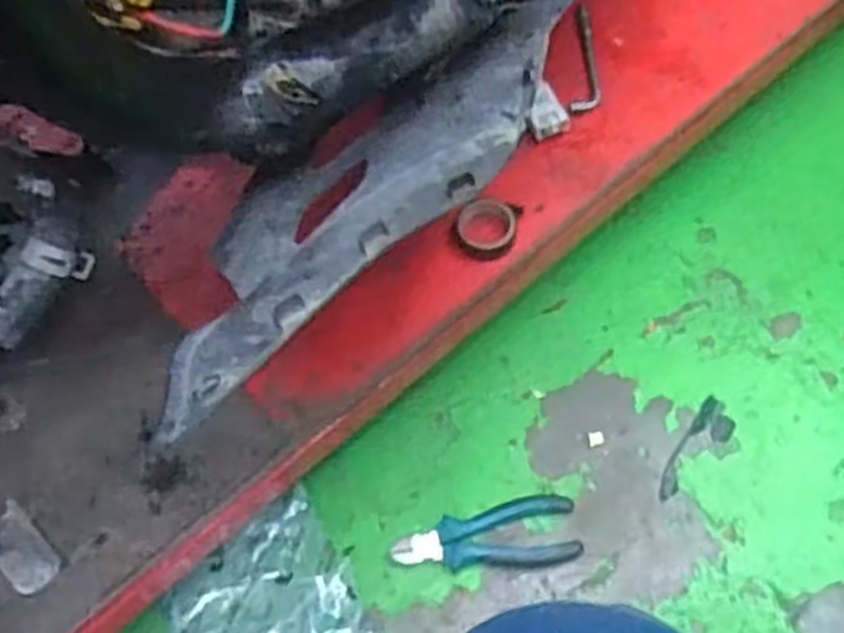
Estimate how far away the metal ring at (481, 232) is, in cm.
70.4
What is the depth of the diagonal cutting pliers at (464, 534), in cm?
73.6
